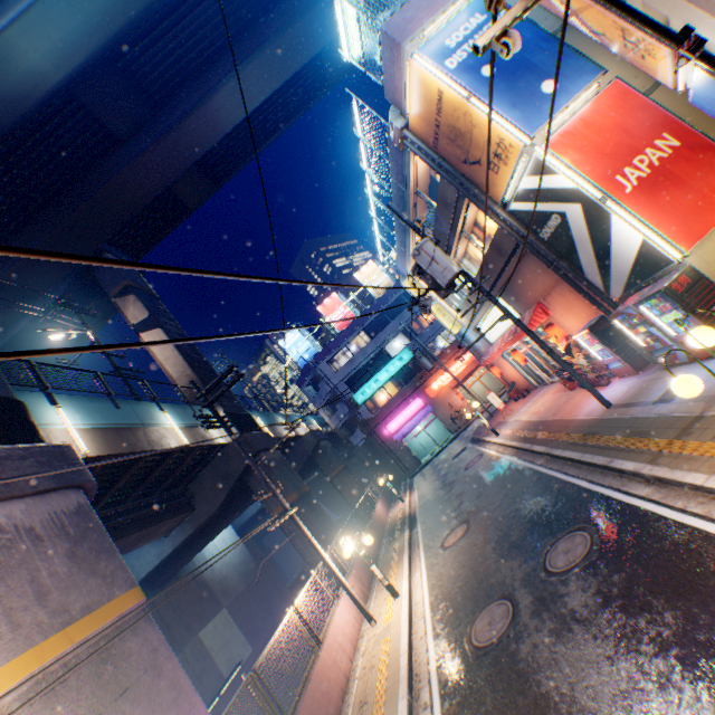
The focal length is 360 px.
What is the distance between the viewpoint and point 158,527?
16.5 meters

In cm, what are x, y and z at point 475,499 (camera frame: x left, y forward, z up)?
(-465, 1409, -562)

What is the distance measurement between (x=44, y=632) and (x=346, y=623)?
7.64 meters

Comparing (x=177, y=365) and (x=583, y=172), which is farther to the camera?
(x=177, y=365)

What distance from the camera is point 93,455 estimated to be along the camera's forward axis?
11.0m

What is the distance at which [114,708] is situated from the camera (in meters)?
6.21

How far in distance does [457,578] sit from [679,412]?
22.0 feet

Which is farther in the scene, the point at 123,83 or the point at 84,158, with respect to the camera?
the point at 84,158

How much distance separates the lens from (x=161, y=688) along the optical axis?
7035 millimetres

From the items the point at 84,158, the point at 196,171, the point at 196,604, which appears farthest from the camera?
the point at 196,171

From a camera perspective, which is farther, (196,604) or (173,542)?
(196,604)

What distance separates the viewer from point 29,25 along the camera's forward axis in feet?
45.1

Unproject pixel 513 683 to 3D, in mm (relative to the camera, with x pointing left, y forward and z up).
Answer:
(-2372, 5441, -4957)

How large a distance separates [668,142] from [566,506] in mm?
9243

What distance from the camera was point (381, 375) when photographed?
123ft

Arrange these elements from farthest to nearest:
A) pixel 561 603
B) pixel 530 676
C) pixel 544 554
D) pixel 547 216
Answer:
pixel 547 216
pixel 544 554
pixel 561 603
pixel 530 676

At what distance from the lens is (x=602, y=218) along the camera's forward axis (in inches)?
355

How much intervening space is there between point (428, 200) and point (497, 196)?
23.6ft

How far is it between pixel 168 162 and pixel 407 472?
31.5 meters

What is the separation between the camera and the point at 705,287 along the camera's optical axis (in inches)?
322

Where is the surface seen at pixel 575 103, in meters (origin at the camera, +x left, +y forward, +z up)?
(-5.65, 9.25, 6.58)

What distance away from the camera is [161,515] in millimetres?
16422

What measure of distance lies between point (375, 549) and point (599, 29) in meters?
19.3
